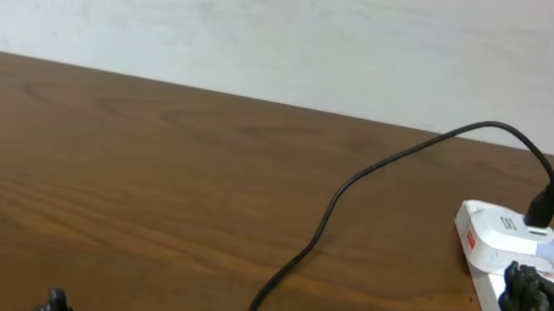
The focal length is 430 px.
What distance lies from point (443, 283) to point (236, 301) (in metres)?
0.170

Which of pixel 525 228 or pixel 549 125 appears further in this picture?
pixel 549 125

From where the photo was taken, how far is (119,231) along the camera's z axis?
355 mm

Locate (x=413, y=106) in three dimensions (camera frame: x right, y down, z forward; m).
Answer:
(0.190, -0.069, 0.600)

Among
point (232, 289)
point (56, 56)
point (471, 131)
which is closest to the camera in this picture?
point (232, 289)

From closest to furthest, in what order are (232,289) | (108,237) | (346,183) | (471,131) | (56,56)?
(232,289), (108,237), (346,183), (471,131), (56,56)

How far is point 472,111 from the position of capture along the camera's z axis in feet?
1.930

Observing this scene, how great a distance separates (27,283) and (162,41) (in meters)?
0.412

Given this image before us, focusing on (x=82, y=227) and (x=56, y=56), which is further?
(x=56, y=56)

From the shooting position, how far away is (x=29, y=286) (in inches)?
11.60

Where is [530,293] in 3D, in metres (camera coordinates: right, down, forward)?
(0.050, 0.027, 0.082)

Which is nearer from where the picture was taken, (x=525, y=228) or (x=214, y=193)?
(x=525, y=228)

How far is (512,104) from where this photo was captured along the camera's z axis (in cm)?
57.4

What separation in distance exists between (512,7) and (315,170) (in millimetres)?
316

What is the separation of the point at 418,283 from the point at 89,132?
0.387 metres

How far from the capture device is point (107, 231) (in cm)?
35.3

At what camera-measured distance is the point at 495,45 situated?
546 millimetres

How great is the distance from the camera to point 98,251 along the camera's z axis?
332 millimetres

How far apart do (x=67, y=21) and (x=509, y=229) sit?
0.630 metres

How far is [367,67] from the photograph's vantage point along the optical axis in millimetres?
588

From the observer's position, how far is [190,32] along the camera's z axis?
1.993ft

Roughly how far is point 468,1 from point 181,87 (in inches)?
15.92

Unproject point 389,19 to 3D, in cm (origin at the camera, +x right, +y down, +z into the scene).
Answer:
(14.5, -17.5, 55.5)
